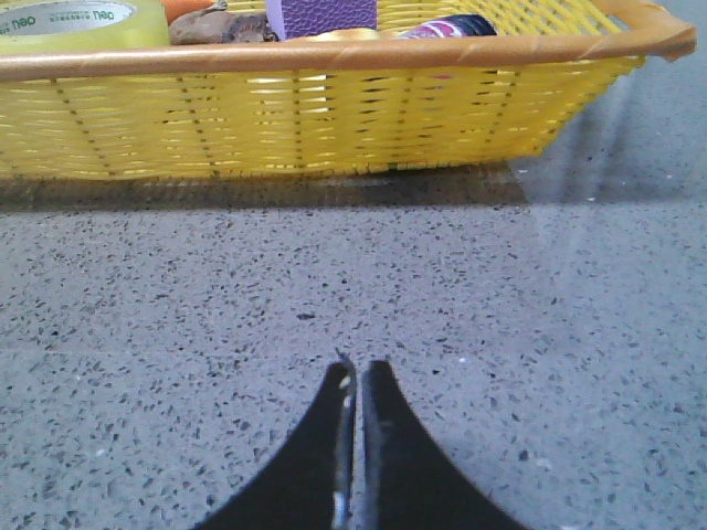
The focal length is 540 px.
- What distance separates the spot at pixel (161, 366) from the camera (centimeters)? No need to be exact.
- 18 cm
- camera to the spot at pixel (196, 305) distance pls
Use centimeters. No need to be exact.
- 20 cm
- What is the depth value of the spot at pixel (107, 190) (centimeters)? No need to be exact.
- 26 cm
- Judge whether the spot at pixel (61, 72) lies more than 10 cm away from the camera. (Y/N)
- Y
